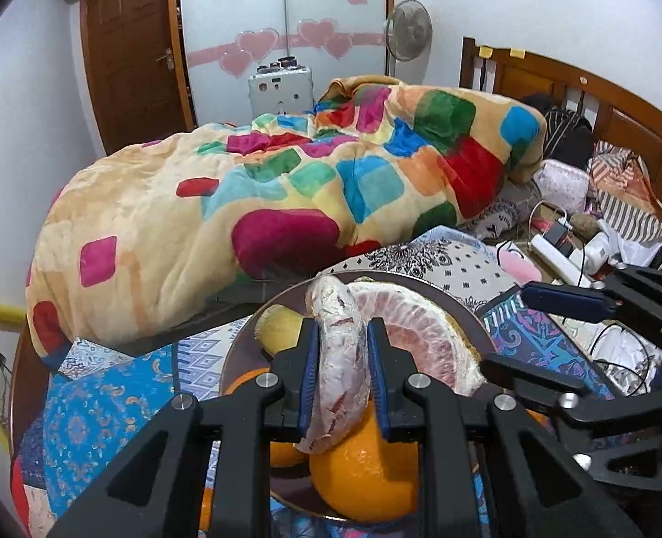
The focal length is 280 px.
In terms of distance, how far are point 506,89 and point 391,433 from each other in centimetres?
156.3

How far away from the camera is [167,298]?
0.35 m

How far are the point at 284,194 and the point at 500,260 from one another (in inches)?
16.35

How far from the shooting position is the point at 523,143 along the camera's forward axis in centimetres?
43.1

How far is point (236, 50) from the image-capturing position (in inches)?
52.53

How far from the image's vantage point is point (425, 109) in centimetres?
56.1

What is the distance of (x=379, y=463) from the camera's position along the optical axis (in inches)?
3.71

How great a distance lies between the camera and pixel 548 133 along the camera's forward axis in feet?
2.30

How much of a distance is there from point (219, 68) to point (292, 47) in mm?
505

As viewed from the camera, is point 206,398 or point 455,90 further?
point 455,90

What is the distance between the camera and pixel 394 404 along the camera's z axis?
72 millimetres

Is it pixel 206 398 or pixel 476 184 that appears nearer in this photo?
pixel 206 398

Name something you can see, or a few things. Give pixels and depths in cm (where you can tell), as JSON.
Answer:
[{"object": "blue patterned cloth", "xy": [91, 418]}, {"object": "colourful quilt", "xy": [275, 198], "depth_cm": 42.7}, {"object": "power strip", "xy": [560, 258], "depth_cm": 46.2}, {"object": "thin pomelo slice", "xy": [341, 364], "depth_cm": 10.2}, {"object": "wooden headboard", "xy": [596, 96]}]

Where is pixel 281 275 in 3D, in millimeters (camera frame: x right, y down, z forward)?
(-70, 9, 399)

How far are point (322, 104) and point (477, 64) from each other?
0.95 m

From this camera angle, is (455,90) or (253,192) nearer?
(253,192)

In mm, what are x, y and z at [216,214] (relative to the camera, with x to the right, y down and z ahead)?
(-162, -75, 372)

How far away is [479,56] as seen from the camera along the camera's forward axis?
1.03 metres
